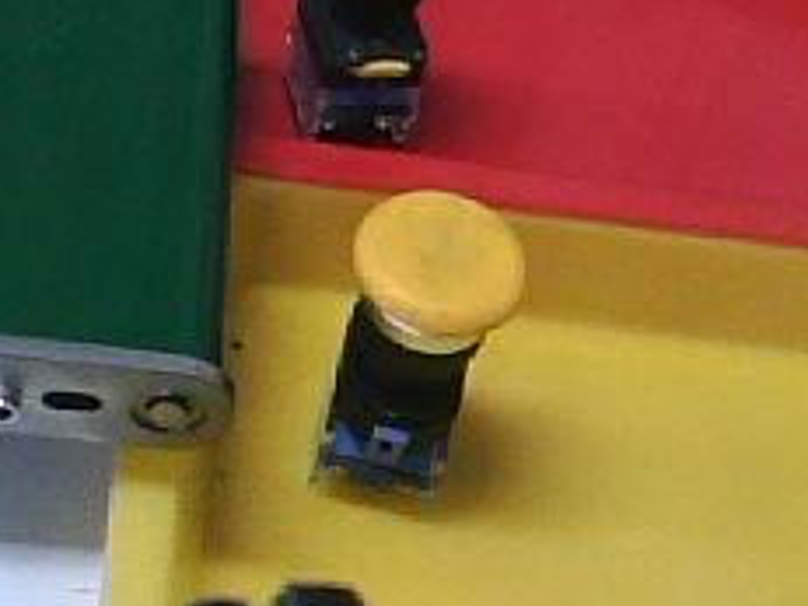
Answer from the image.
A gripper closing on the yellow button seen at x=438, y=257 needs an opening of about 36mm.
